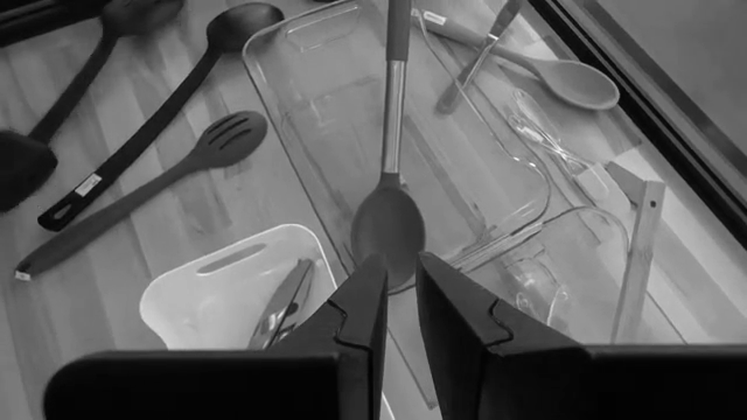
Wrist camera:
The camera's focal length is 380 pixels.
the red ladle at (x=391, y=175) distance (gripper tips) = 267 mm
